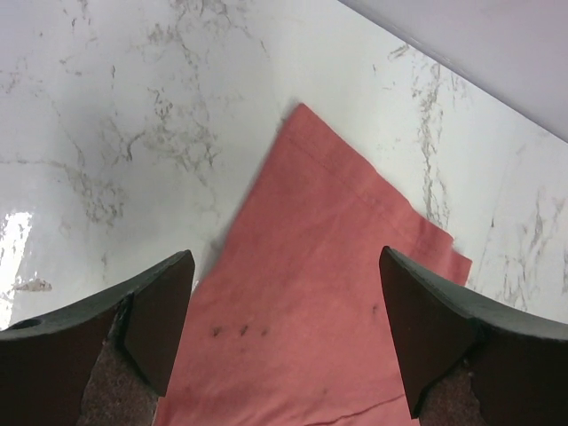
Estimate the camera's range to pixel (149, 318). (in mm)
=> 103
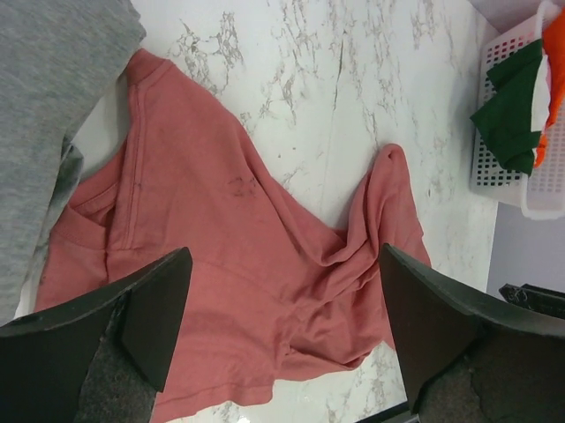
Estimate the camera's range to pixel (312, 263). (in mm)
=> 408
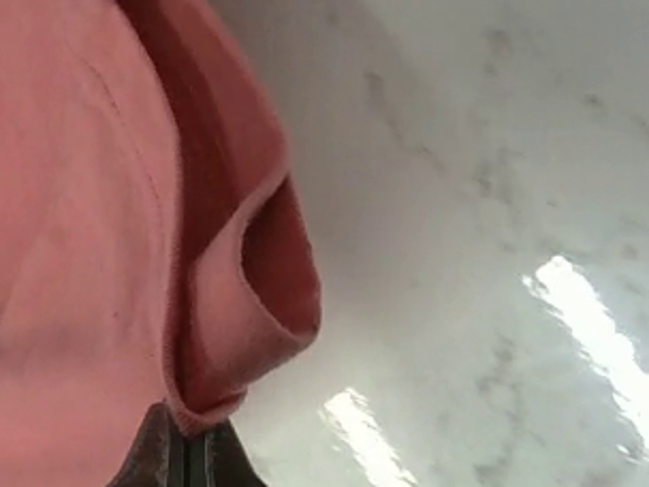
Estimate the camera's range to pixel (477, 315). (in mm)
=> 205
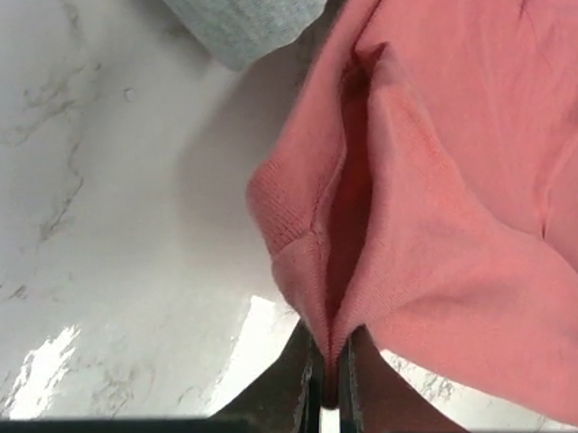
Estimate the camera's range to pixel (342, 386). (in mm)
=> 92
